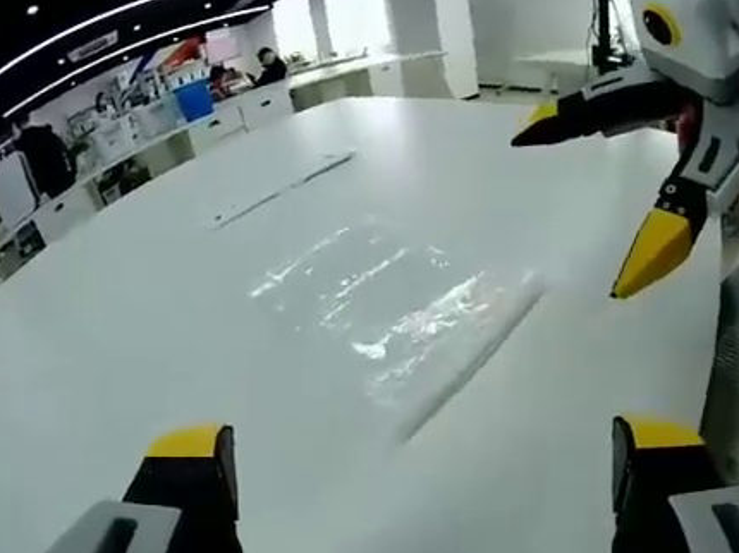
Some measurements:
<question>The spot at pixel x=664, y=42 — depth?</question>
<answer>about 0.114 m</answer>
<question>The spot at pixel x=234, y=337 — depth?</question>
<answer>about 0.302 m</answer>
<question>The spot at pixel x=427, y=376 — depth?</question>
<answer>about 0.233 m</answer>
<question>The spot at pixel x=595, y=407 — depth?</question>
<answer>about 0.179 m</answer>
